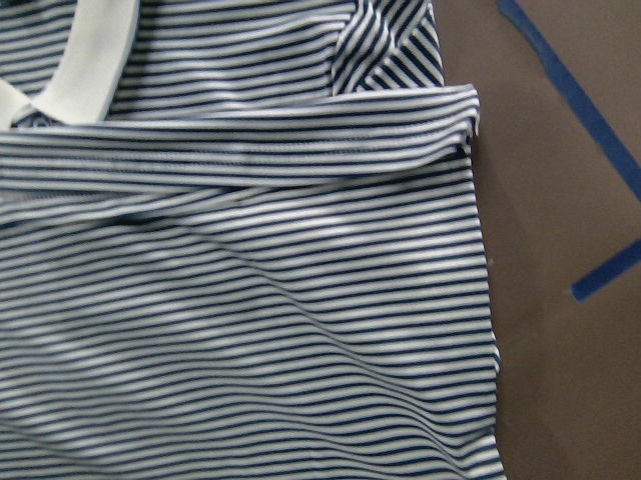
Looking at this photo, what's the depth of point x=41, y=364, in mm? Around 282 millimeters.
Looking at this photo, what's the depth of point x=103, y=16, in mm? Around 263 millimeters.
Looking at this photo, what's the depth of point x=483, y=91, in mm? Around 246 millimeters.
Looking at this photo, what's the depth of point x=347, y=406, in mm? Around 262 millimeters.
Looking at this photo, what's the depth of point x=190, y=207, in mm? Around 265 millimeters.
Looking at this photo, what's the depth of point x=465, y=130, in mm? Around 236 millimeters.
